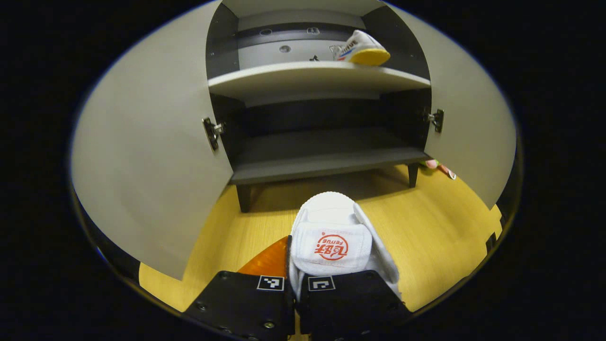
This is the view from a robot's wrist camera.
Can you tell how far the shoe cabinet @ 313,76 is from the camera? -> 0.222 metres
Can you tell how far pixel 215,246 is from the camera? -> 0.264 metres
Can you tell how far pixel 275,222 is from the camera? -> 0.322 metres
